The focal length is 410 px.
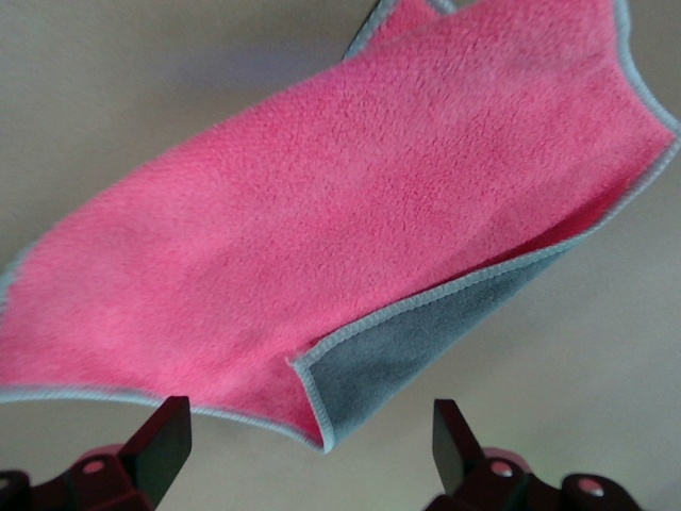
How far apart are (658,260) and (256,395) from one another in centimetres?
26.9

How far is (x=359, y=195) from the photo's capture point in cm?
17.2

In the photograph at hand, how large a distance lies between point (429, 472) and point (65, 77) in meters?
0.31

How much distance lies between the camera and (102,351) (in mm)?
165

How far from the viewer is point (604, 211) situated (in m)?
0.21

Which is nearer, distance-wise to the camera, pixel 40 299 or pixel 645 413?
pixel 40 299

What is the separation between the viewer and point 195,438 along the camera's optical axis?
207 mm

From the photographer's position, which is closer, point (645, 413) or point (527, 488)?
point (527, 488)

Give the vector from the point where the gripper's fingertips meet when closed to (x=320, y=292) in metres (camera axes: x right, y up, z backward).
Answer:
(0.001, 0.044, -0.025)

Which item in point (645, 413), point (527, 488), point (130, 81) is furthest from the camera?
point (645, 413)

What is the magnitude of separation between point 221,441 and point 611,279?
0.25 meters

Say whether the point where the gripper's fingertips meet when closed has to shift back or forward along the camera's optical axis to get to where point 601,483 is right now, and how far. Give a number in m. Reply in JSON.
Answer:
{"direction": "back", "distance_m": 0.070}

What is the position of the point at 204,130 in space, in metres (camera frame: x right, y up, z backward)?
(-0.047, 0.043, -0.140)

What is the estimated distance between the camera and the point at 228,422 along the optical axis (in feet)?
0.69

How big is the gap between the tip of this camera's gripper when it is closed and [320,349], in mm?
36

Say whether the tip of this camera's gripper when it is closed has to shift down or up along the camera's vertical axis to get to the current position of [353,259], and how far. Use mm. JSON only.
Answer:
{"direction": "up", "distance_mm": 59}

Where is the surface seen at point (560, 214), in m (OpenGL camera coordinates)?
(0.115, 0.023, -0.217)

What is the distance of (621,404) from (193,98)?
0.40 metres

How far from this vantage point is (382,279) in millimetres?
197

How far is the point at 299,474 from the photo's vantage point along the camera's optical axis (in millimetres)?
247

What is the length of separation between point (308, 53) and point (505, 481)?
0.471 feet

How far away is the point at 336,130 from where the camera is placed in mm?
149

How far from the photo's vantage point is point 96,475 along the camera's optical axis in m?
0.10

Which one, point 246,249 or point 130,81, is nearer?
point 130,81

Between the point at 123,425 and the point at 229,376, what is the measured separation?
53mm

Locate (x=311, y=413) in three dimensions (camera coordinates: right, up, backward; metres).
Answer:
(-0.017, -0.084, -0.220)

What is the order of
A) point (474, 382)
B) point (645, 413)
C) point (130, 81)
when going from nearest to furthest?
1. point (130, 81)
2. point (474, 382)
3. point (645, 413)
